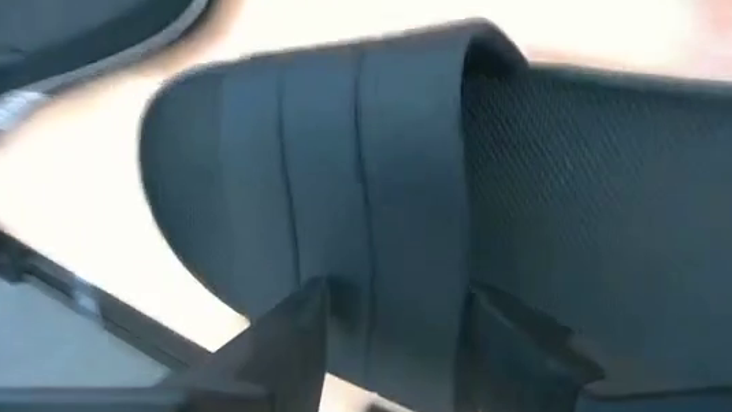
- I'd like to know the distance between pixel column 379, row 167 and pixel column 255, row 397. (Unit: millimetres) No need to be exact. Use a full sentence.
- The direct distance between pixel column 379, row 167 and pixel column 255, row 397 works out to 52 millimetres.
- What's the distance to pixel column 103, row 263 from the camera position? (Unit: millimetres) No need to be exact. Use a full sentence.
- Pixel column 103, row 263 has a depth from the camera of 211 millimetres.
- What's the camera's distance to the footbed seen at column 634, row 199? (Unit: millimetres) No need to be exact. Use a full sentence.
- The distance between the camera and the footbed seen at column 634, row 199 comes out to 112 millimetres.
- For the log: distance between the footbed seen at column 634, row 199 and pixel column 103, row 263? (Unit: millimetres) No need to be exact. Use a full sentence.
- Pixel column 103, row 263 lies at a distance from the footbed seen at column 634, row 199 of about 220 millimetres.
